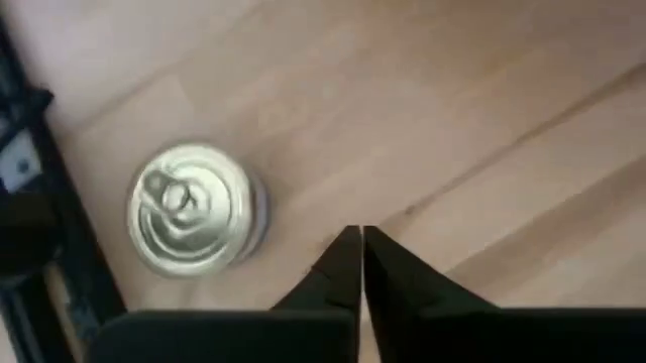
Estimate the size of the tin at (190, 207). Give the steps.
True span ≈ 9.1 cm
Edges: (180, 144), (202, 274)
Span in pixels = sqrt((202 - 180)^2 + (274 - 144)^2) = 132 px
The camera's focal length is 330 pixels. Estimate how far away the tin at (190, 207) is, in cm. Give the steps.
Depth = focal length * true span / span in pixels = 330 * 9.1 / 132 = 22.8 cm
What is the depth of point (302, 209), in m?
0.24
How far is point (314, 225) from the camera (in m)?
0.24
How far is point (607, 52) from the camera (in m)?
0.21
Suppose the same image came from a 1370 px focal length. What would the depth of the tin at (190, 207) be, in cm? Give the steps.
Depth = focal length * true span / span in pixels = 1370 * 9.1 / 132 = 94.4 cm
